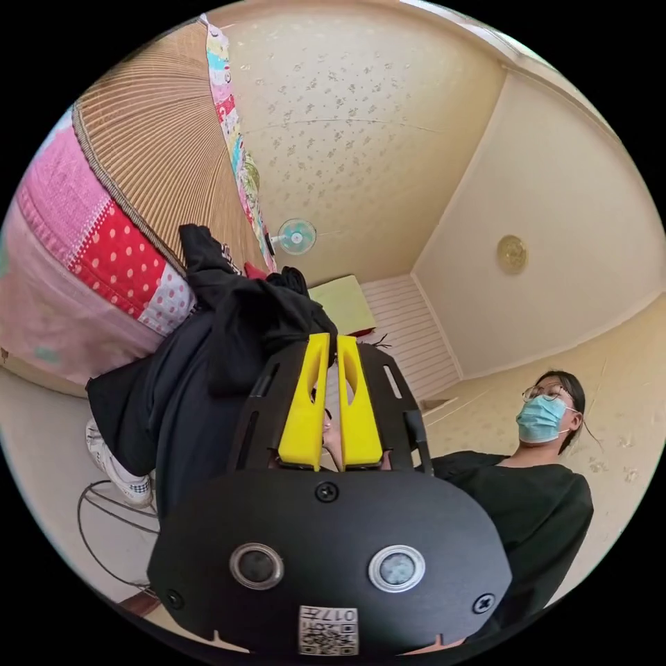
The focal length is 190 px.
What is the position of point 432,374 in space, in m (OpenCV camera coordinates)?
(1.800, 0.660, 3.387)

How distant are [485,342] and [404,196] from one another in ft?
8.306

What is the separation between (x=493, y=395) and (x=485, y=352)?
1361mm

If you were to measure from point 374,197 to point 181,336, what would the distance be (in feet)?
8.706

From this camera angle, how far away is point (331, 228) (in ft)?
7.866

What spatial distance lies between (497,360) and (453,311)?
1.184 m

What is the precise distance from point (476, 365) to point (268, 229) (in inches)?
152.36

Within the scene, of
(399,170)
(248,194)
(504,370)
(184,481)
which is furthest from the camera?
(504,370)

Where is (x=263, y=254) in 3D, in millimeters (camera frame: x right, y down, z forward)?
(-595, -702, 1469)

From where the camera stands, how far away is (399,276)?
3.960 m

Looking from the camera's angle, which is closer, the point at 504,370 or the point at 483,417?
the point at 483,417

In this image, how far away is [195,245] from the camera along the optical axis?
10.01 inches

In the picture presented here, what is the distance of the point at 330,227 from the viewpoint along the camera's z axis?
238.1 centimetres

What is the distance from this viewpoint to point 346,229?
2.476 meters

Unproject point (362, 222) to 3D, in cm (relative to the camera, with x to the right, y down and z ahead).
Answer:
(36.4, -162.1, 242.8)

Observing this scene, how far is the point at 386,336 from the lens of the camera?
3.507 meters

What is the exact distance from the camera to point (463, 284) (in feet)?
9.096

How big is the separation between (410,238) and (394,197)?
101.5 centimetres

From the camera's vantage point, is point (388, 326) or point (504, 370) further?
point (388, 326)

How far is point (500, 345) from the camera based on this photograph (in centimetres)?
236.7

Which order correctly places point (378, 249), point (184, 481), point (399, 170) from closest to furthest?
1. point (184, 481)
2. point (399, 170)
3. point (378, 249)

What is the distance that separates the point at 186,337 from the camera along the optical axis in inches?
9.10

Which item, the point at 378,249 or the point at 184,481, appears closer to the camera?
the point at 184,481
